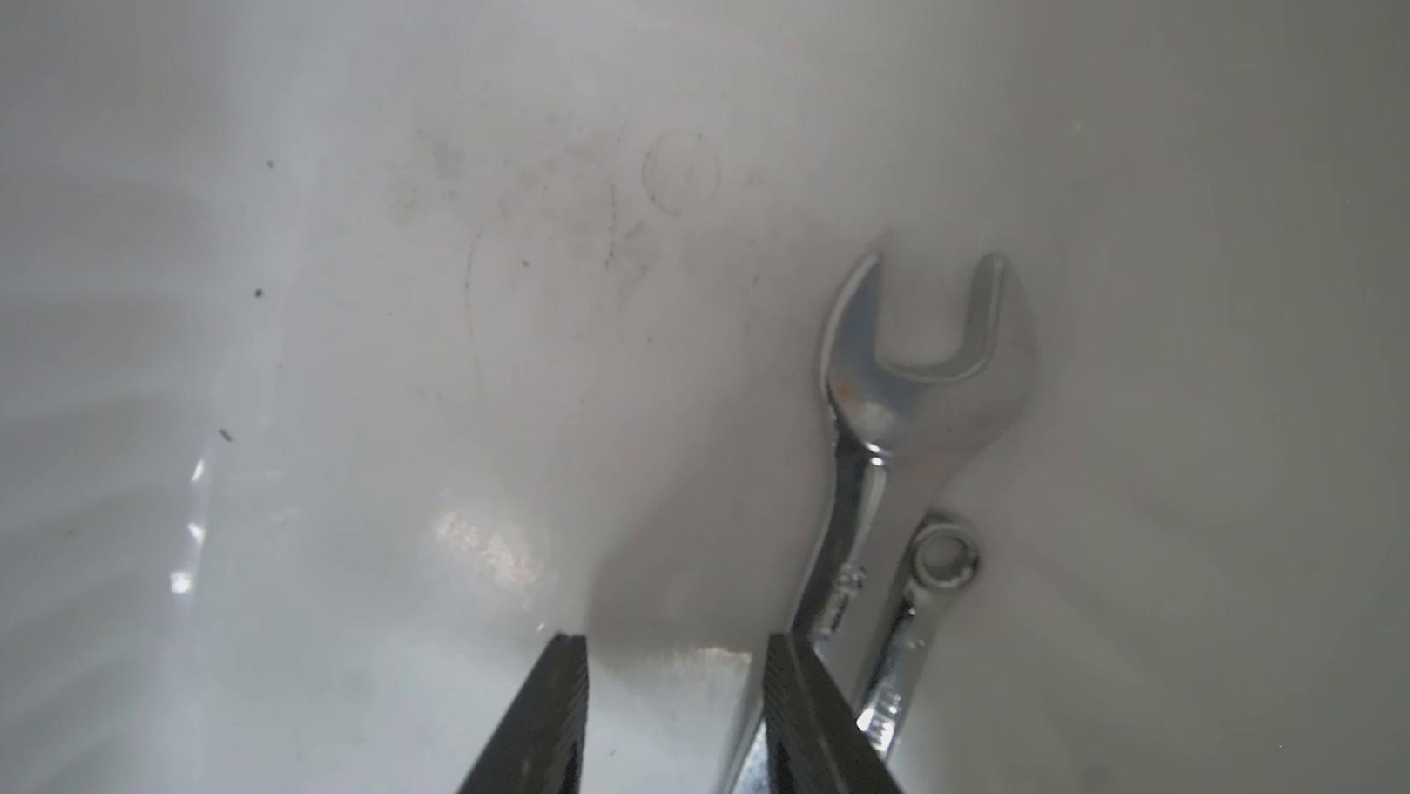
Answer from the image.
**Question:** Verify: width of the faint moulded circle > 0.9 in?
**Answer:** No

**Question:** What distance separates the faint moulded circle from the camera?
**Answer:** About 3.5 in.

**Question:** Could you estimate how far the long silver open-ended wrench is from the camera?
**Answer:** It's roughly 3.8 in from the lens.

